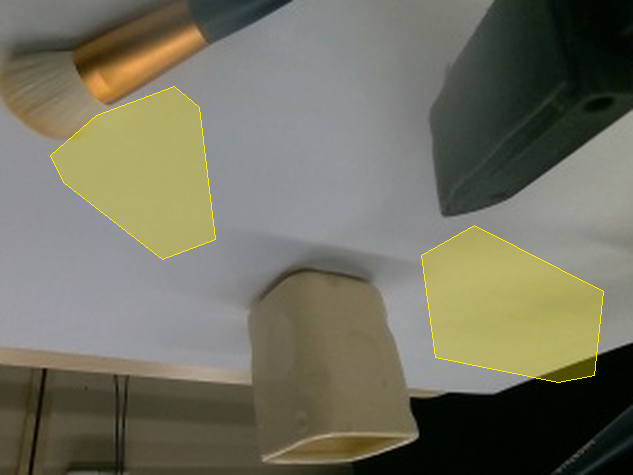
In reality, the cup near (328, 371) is 9.6 cm wide.
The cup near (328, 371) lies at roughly 28.3 cm from the camera.
